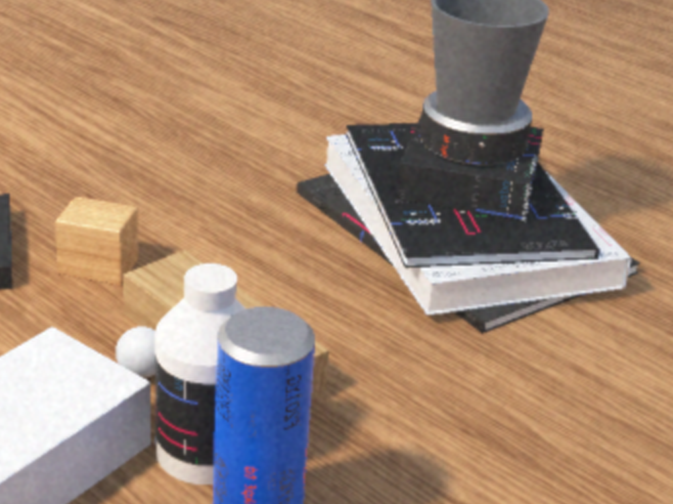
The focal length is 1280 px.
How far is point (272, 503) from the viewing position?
72.5 centimetres

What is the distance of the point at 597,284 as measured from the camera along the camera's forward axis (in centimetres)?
97.8

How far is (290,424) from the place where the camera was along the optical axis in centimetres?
70.0

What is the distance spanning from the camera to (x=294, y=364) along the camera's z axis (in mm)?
678

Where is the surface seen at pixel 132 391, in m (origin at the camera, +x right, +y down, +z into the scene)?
(-0.124, 0.084, 0.773)

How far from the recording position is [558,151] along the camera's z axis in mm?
1200

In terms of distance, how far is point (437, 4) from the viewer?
96.9cm

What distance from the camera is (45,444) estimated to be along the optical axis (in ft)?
2.384

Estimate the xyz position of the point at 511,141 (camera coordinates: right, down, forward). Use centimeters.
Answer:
(13.3, -8.4, 97.9)

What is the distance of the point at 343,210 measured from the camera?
3.475 ft

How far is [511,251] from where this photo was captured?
0.950 m
